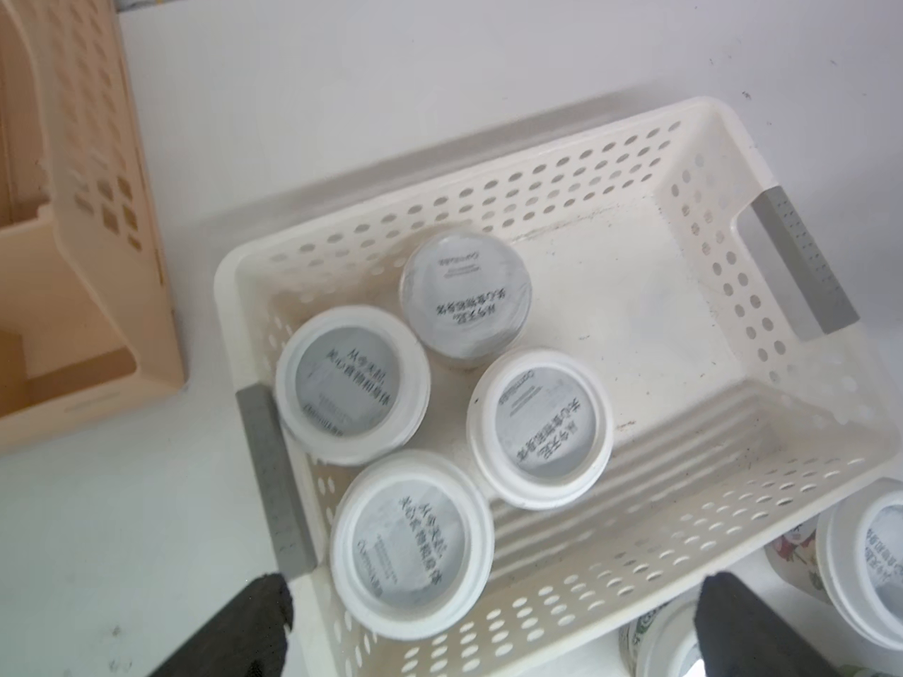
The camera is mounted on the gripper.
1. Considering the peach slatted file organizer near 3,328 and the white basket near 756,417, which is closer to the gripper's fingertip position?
white basket
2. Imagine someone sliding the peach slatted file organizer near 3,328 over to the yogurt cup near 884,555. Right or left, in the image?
right
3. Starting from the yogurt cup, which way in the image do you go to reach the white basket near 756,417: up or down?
up
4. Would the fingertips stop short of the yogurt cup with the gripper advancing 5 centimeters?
Yes.
